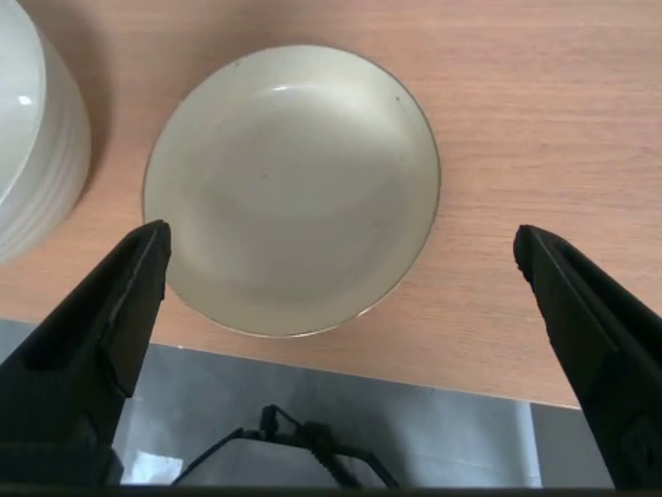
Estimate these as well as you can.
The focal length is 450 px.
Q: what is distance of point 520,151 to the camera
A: It's roughly 9 inches from the lens.
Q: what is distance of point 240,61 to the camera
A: It's roughly 9 inches from the lens.
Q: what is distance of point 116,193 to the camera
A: It's roughly 10 inches from the lens.
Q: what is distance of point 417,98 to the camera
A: It's roughly 9 inches from the lens.
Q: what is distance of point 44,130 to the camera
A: It's roughly 7 inches from the lens.
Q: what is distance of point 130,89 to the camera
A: It's roughly 10 inches from the lens.
